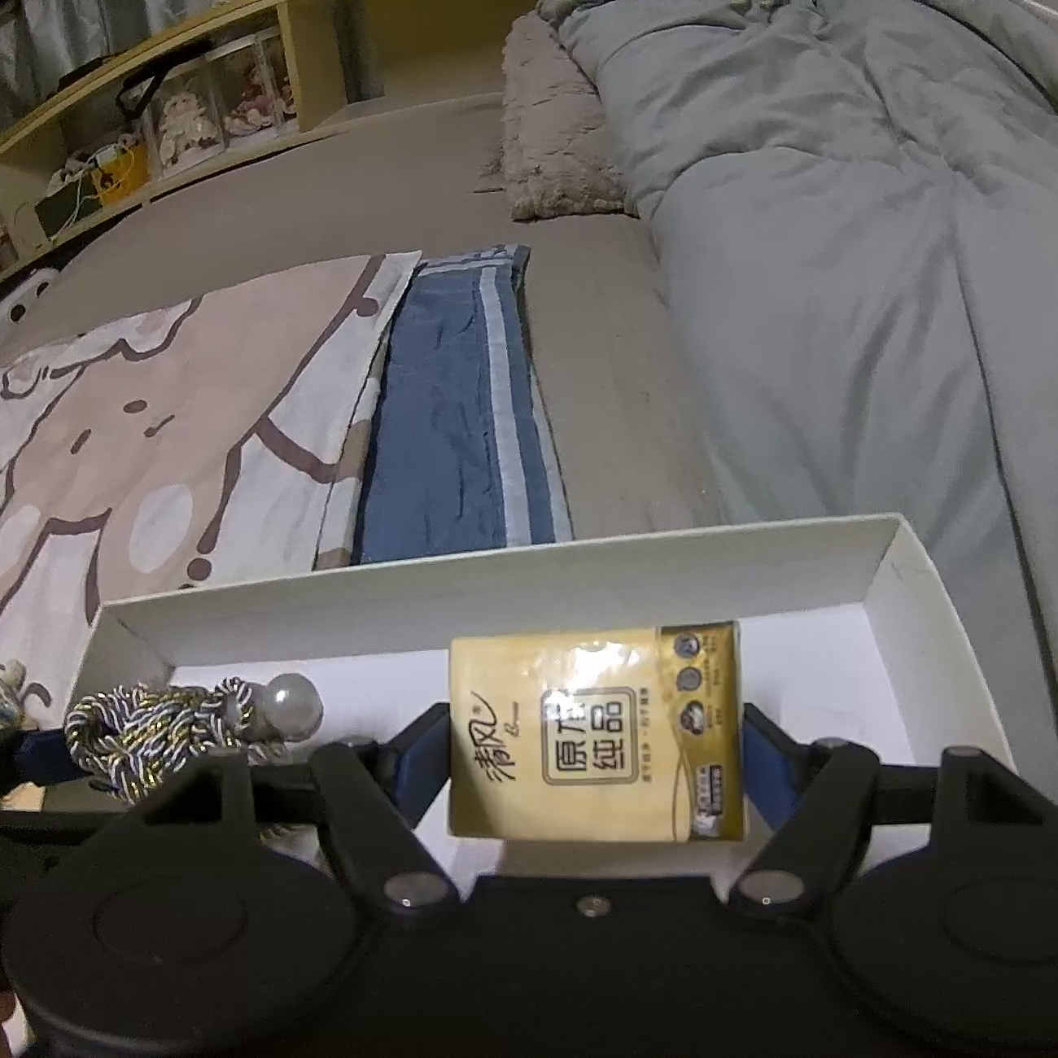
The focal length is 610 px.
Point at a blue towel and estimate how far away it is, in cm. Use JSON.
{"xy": [461, 472], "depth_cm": 28.4}
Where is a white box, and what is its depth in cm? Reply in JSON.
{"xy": [854, 644], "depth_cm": 21.5}
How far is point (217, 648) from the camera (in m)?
0.206
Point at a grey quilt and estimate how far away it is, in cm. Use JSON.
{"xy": [936, 310], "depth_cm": 20.8}
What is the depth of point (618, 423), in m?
0.328
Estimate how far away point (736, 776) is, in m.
0.119
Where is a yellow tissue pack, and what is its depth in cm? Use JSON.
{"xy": [579, 736], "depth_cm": 12.6}
